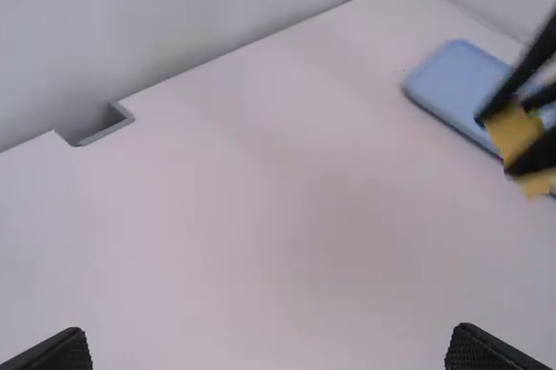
**Question:** How far do the fingertips need to slide left or right to match up with the block near x=519, y=137, in cm?
**Answer:** Right: 13.1 cm.

**Question:** I want to know how far the block near x=519, y=137 is from the camera. (Unit: cm)
**Answer:** About 19.3 cm.

